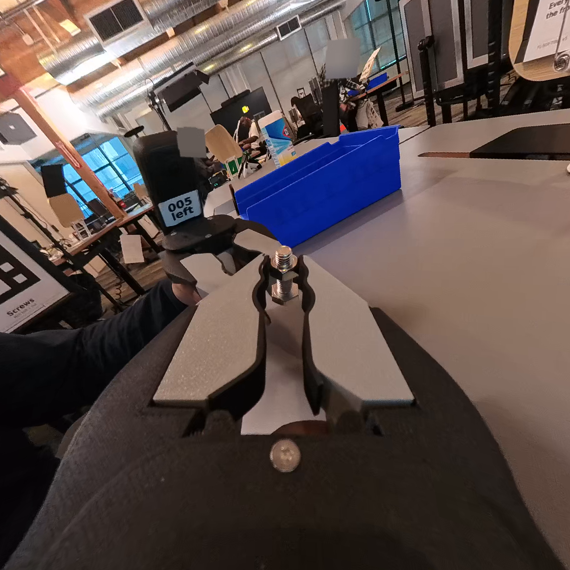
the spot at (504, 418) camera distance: 15.0 centimetres.
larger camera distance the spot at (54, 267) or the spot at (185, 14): The spot at (185, 14).
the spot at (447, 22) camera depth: 75.3 centimetres.
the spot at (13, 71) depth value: 349.2 centimetres.
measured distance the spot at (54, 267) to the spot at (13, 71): 516.2 centimetres.
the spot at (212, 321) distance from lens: 8.7 centimetres.
